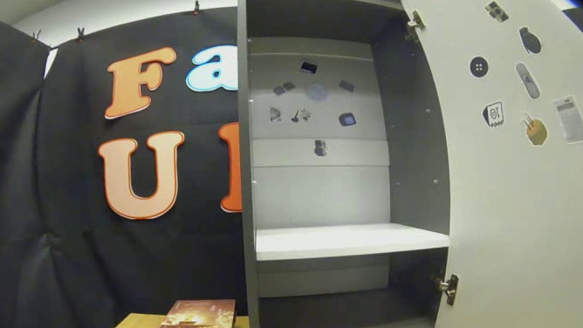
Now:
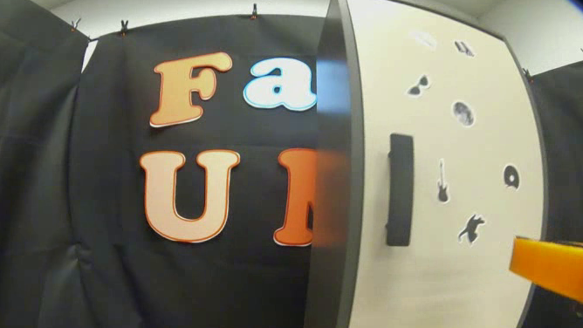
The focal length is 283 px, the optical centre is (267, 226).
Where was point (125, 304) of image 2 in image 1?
[96, 286]
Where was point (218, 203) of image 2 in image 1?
[168, 180]
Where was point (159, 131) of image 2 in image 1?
[113, 122]
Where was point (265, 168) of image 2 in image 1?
[208, 144]
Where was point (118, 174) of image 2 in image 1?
[81, 166]
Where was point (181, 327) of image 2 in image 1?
[143, 298]
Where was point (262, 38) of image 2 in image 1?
[203, 31]
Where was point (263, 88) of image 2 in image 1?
[203, 74]
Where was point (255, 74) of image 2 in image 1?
[196, 63]
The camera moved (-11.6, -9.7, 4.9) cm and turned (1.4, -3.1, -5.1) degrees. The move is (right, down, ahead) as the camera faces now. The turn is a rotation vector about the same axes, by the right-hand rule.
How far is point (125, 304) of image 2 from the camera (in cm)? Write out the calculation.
In image 1: (96, 286)
Lens distortion: too large to triangulate
Depth by eye ≈ 93.5 cm
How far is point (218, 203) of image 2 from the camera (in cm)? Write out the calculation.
In image 1: (168, 180)
Lens distortion: too large to triangulate
Depth by eye ≈ 86.3 cm
